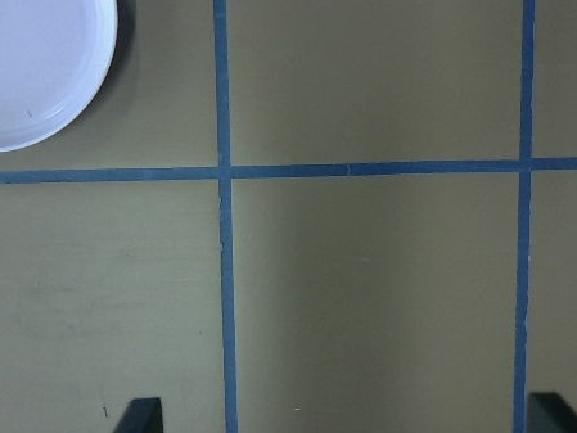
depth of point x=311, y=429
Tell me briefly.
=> The camera sees point x=311, y=429 at a depth of 0.50 meters.
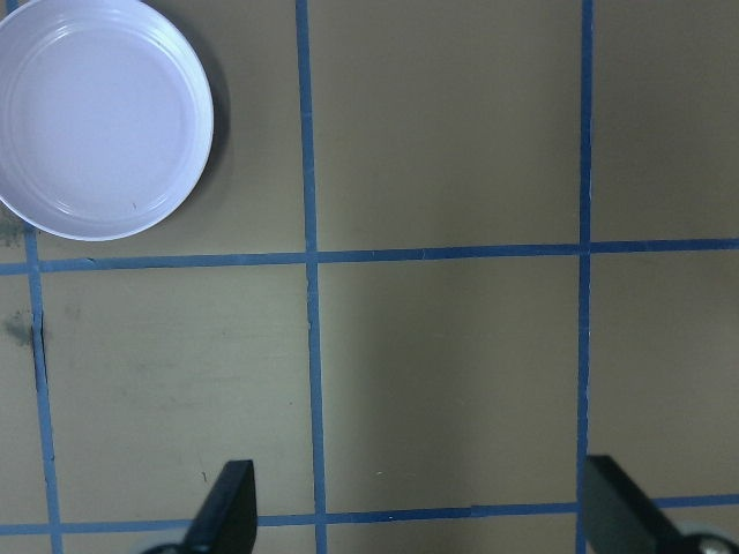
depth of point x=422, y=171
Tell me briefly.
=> The camera sees point x=422, y=171 at a depth of 0.46 meters.
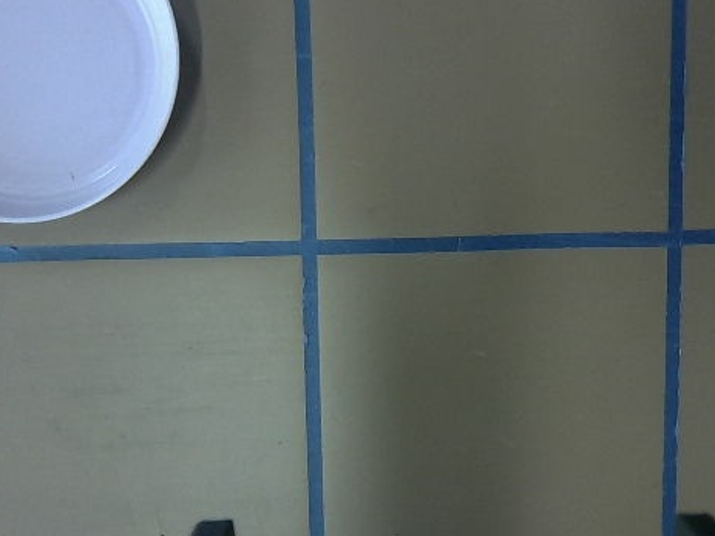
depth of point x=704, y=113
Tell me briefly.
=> The camera sees point x=704, y=113 at a depth of 0.45 meters.
